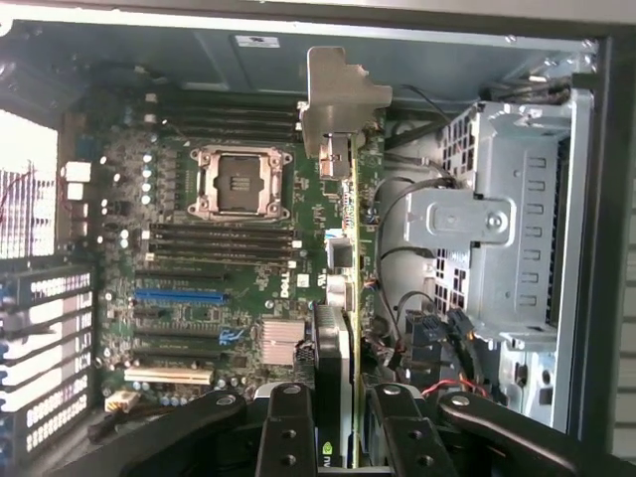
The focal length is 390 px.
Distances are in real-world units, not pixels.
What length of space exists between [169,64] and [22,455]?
1.115ft

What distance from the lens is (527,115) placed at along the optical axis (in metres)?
0.268

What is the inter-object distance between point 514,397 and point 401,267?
15.7 cm

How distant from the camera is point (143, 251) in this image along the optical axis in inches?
15.62

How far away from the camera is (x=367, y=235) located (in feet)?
1.311

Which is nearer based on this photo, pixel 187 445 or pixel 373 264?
pixel 187 445

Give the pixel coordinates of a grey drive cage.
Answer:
[497,219]

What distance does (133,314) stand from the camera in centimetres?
39.6

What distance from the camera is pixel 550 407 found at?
28.3 cm

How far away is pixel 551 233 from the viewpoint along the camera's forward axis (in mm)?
320

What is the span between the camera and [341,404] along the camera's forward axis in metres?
0.127

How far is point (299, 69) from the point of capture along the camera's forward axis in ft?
1.089

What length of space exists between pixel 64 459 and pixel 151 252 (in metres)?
0.187

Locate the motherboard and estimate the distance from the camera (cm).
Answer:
[238, 248], 39.5 cm

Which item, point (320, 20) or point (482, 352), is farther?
point (482, 352)

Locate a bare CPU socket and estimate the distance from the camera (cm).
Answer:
(238, 181), 39.4 cm

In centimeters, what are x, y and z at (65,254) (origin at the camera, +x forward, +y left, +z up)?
(37.1, 24.1, -1.1)

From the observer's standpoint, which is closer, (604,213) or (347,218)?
(604,213)

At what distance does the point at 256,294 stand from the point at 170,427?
31.6 centimetres

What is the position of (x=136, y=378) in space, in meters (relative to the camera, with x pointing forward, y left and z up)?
(0.389, 0.181, -0.136)

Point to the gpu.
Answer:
(348, 289)
